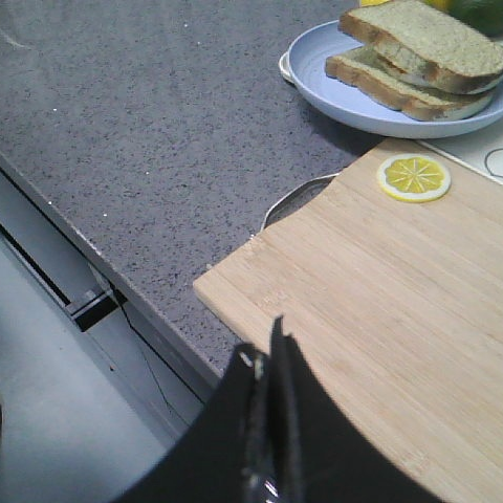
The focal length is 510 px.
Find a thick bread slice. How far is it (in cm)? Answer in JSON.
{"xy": [357, 67], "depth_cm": 50.2}
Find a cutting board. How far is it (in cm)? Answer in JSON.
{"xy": [441, 316], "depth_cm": 33.9}
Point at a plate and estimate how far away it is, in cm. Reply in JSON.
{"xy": [322, 88], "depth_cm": 51.1}
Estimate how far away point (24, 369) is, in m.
1.347
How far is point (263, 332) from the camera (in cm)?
34.0
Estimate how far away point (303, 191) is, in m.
0.445
